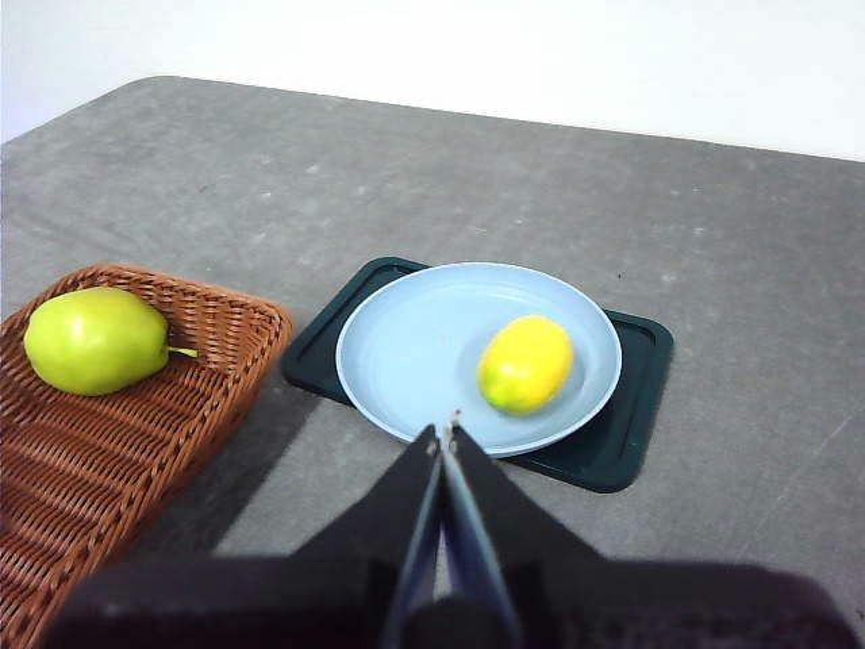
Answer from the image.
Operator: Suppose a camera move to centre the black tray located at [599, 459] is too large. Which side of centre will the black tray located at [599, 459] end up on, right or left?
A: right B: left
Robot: B
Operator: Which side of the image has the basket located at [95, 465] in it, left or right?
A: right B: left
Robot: B
